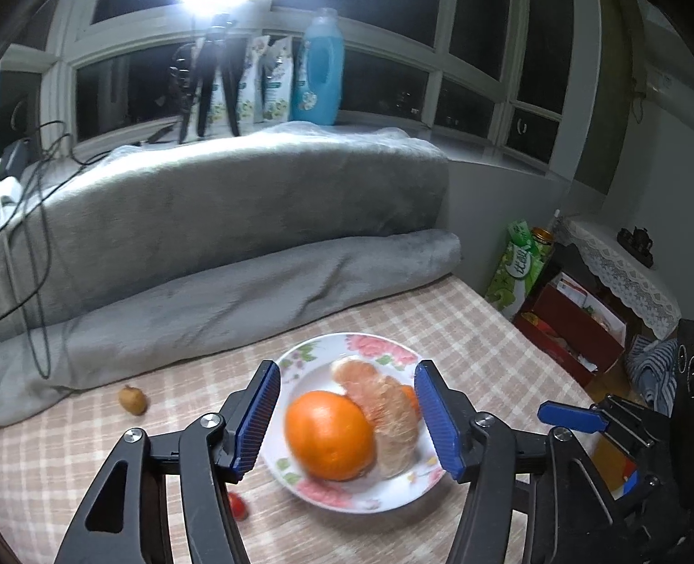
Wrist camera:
Seen from the camera, the rolled grey blanket near (261, 282) lies at a depth of 0.30 m.
Seen from the camera, the cherry tomato near (238, 505) lies at a depth of 0.15 m.
Seen from the camera, the peeled pomelo segment near (392, 419) lies at a depth of 0.19 m.
Seen from the camera, the floral plate near (353, 497) lies at a depth of 0.16 m.
Seen from the camera, pixel (426, 129) lies at a depth of 1.25 m.
Seen from the camera, pixel (545, 412) lies at a depth of 0.15 m.
The additional distance from the camera to pixel (135, 245), beyond pixel (154, 454), is 0.16 m.
